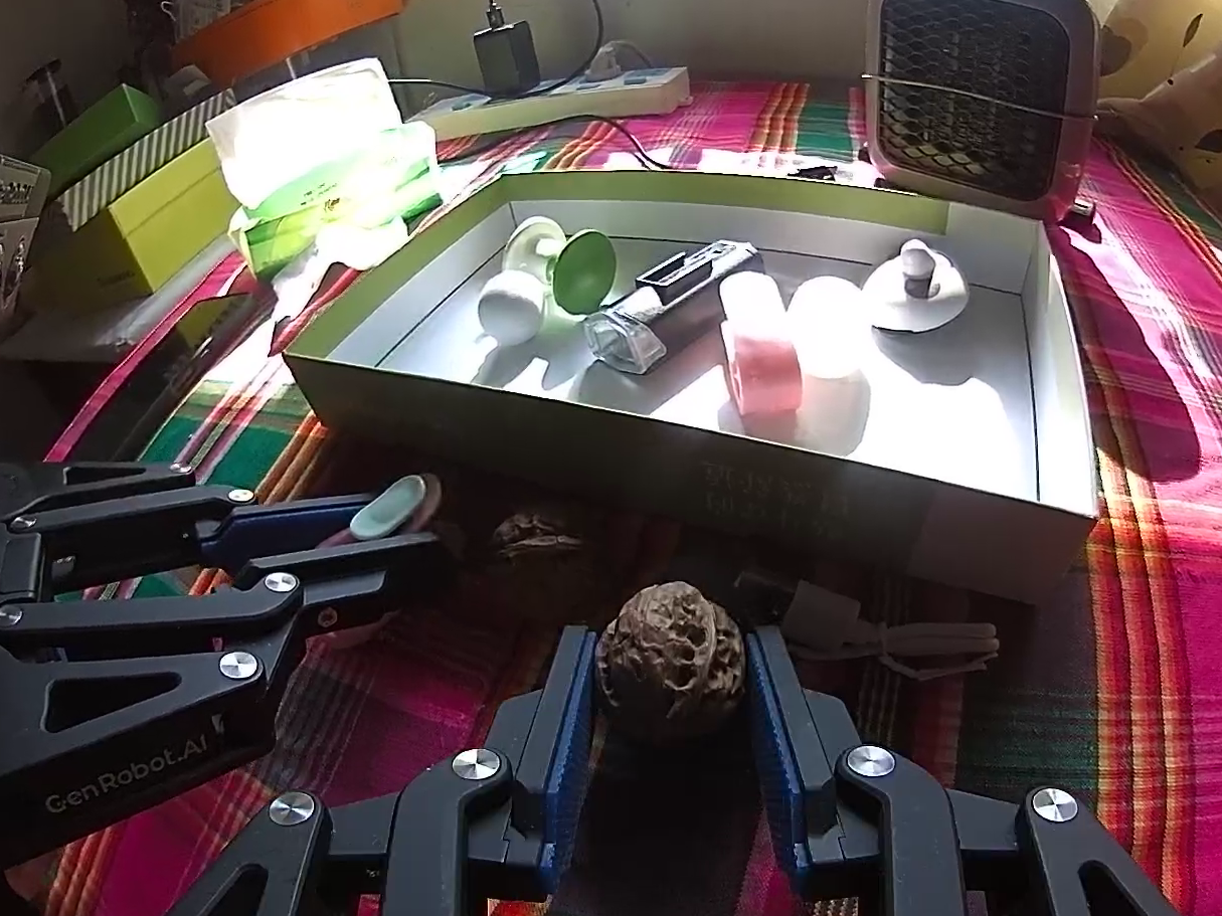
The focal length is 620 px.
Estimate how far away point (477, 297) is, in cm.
24.9
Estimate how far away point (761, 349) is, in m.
0.168
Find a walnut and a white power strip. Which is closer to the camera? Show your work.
Walnut: pixel (671, 661), depth ≈ 10.4 cm
White power strip: pixel (644, 89), depth ≈ 40.3 cm
Compare the depths: 10.4 < 40.3
Answer: walnut
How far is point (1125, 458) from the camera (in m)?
0.157
